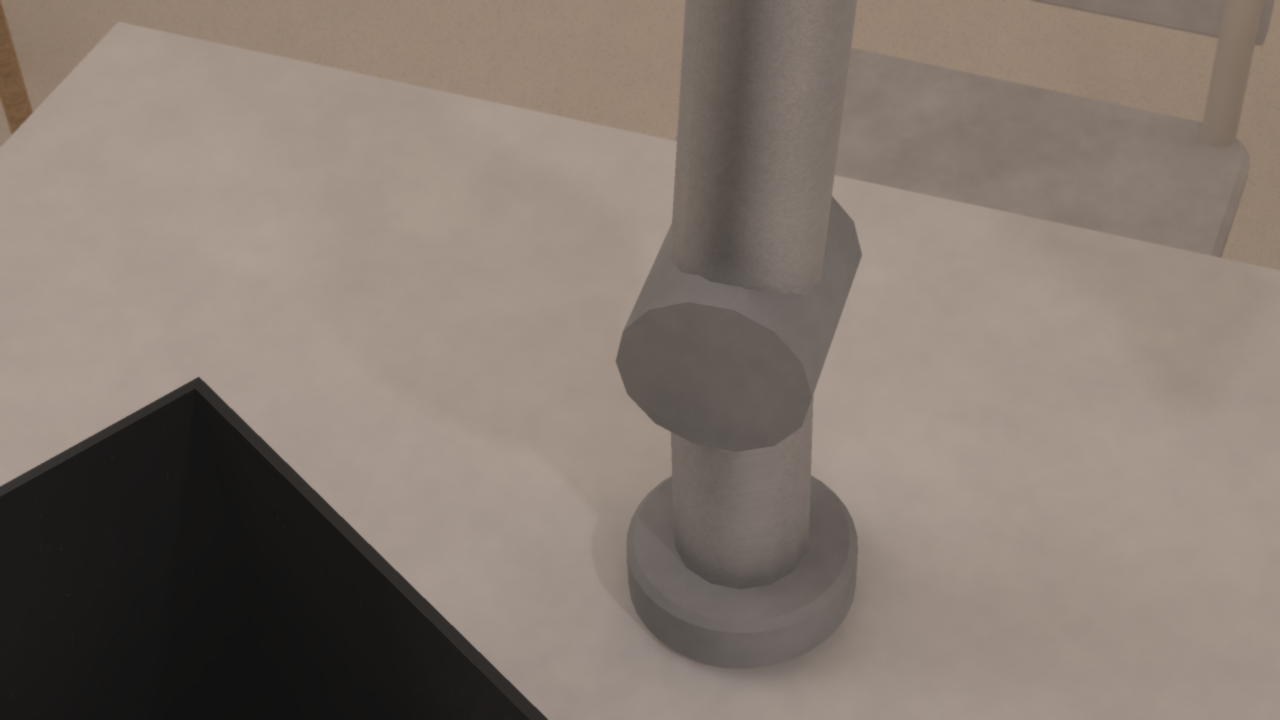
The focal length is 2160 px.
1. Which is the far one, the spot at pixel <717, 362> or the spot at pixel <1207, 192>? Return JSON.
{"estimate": "spot at pixel <1207, 192>"}
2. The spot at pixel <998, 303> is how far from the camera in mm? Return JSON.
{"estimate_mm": 1229}
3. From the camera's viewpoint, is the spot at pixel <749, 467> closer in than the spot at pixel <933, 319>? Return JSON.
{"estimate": true}
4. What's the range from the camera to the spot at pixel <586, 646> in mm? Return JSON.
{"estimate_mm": 1061}
